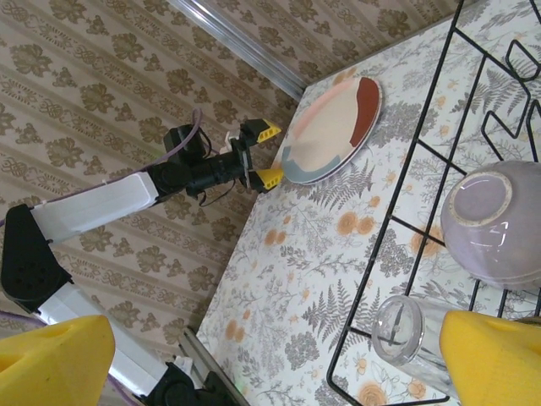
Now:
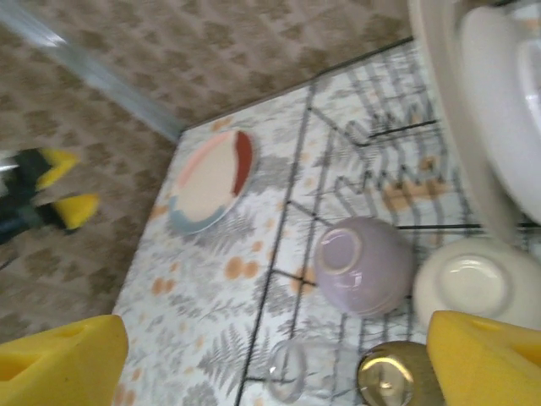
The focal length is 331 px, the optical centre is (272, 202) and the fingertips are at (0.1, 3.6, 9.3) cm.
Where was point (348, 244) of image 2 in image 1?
[494, 191]
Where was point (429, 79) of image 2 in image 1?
out of view
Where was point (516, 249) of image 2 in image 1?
out of view
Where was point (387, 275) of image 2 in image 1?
out of view
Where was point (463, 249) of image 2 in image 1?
out of view
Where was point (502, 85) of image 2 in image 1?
out of view
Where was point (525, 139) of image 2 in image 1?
out of view
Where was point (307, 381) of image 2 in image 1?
[421, 344]
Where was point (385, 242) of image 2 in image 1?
out of view
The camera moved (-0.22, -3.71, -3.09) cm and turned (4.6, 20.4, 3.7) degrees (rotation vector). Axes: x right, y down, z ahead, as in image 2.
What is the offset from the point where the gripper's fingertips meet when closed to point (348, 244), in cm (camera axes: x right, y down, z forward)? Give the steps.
Match in image 1: (494, 191)
Lens distortion: small
Corrected for the turn = (494, 191) rotated by (-4.6, -20.4, -3.7) degrees = (351, 209)
Shift in y = 209 - 244 = -35 px
Pixels from centre = 209 - 202 = 7 px
Depth = (focal length · move down - pixels from centre · move ahead) / shift = (331 · (-3.71) - 7 · (-3.09)) / (-35) = (-1228.01 - (-21.63)) / (-35) = -1206.38 / (-35) = 34.5 cm
Right of the camera = (x - centre x) · depth / focal length = (348 - 272) · 34.5 / 331 = 7.9 cm
Down from the camera = (y - centre y) · depth / focal length = (244 - 202) · 34.5 / 331 = 4.4 cm
From the fingertips = (right, down, depth) - fingertips = (7.9, 4.4, 34.5) - (0.1, 3.6, 9.3) = (7.8, 0.8, 25.2) cm
Between the fingers? no
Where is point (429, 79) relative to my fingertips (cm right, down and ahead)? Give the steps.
Match in image 1: out of view, so can't triangulate
Depth by eye ≈ 18.8 cm
Right of the camera = (x - centre x) · depth / focal length = (429 - 272) · 18.8 / 331 = 8.9 cm
Down from the camera = (y - centre y) · depth / focal length = (79 - 202) · 18.8 / 331 = -7.0 cm
From the fingertips = (right, down, depth) - fingertips = (8.9, -7.0, 18.8) - (0.1, 3.6, 9.3) = (8.8, -10.6, 9.5) cm
Between the fingers? no
